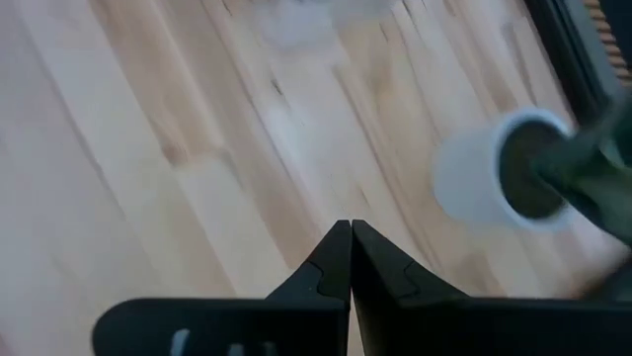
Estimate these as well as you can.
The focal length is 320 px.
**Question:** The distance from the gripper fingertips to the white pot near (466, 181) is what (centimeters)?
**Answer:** 18.6 cm

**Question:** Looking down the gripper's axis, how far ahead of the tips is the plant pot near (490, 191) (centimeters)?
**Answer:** 12.3 cm

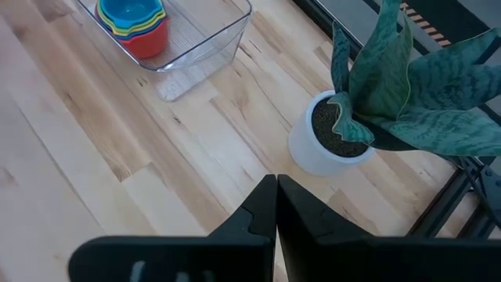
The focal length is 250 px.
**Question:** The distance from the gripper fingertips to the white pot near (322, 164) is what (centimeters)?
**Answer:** 21.6 cm

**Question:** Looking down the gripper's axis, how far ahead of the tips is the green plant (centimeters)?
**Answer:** 9.0 cm

